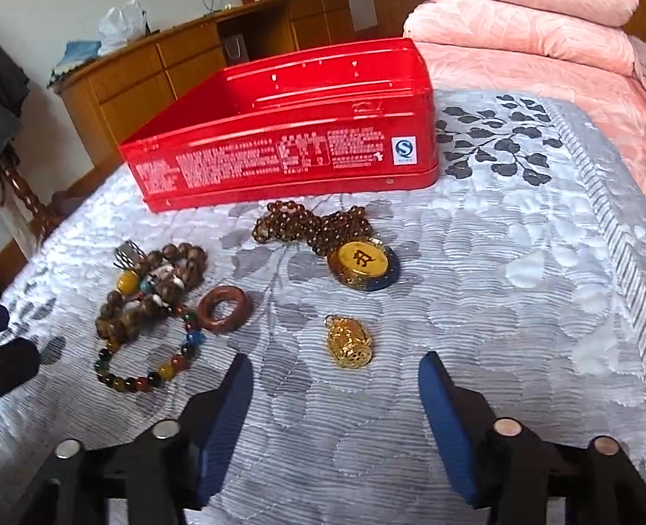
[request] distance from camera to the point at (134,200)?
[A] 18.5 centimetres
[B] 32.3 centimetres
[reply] B
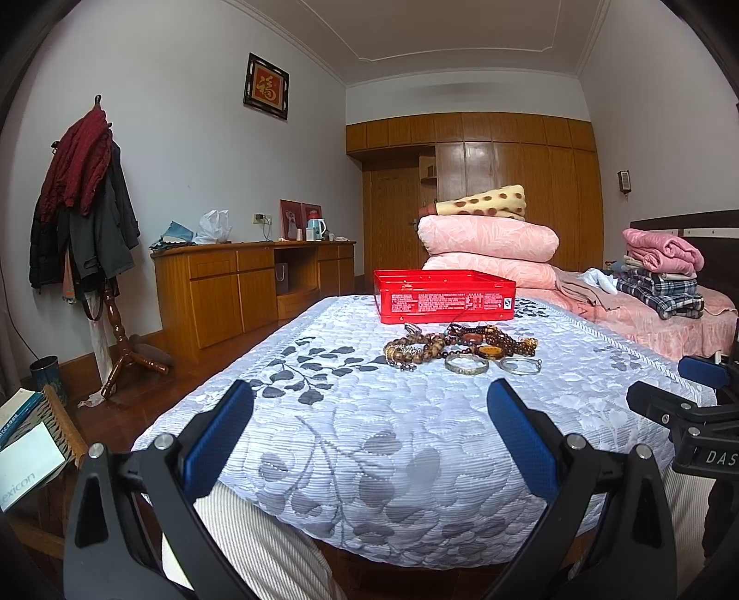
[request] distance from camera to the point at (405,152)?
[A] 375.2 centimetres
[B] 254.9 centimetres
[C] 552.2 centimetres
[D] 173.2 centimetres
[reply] A
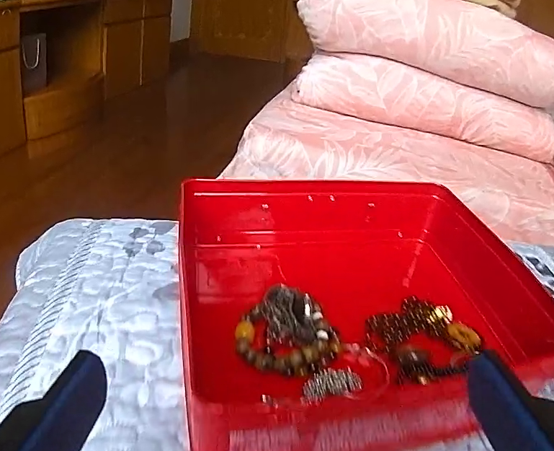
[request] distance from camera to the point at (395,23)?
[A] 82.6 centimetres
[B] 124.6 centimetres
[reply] A
